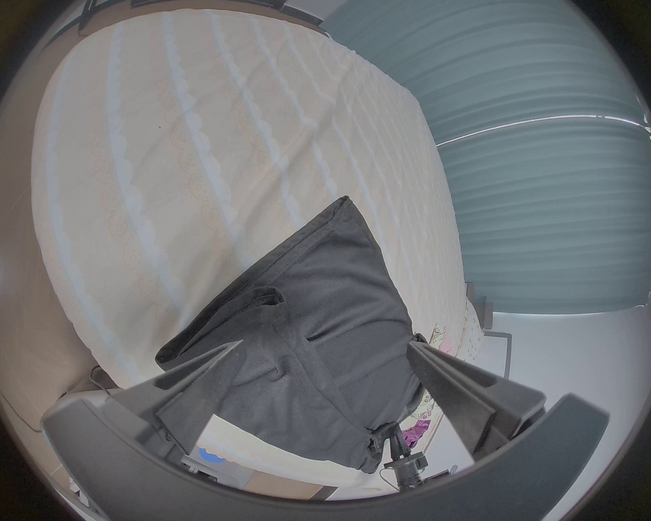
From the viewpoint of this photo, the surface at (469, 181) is 1.06 metres away.
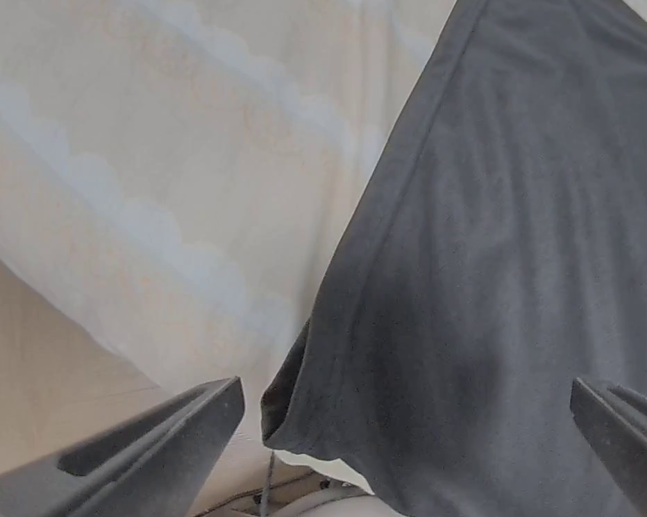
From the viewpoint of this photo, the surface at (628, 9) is 0.21 metres away.
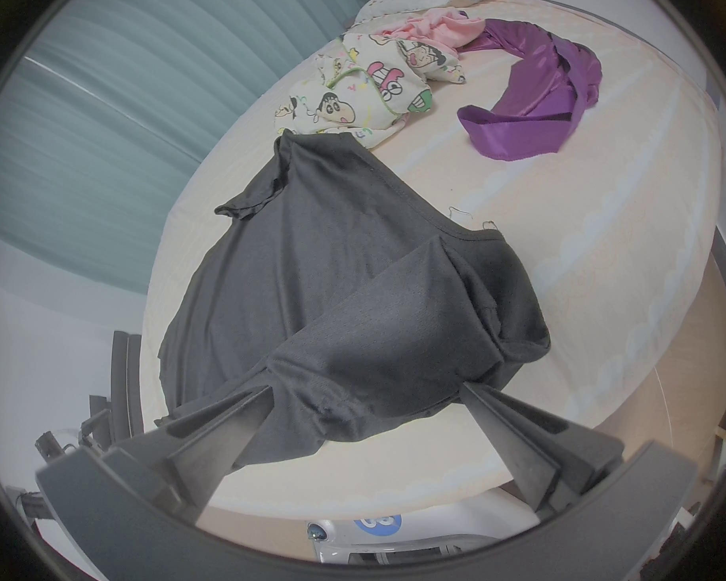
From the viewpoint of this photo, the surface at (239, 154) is 0.46 metres away.
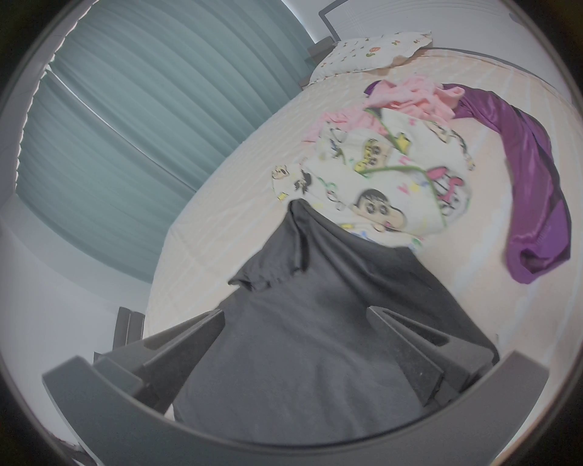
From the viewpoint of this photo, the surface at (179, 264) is 0.54 metres away.
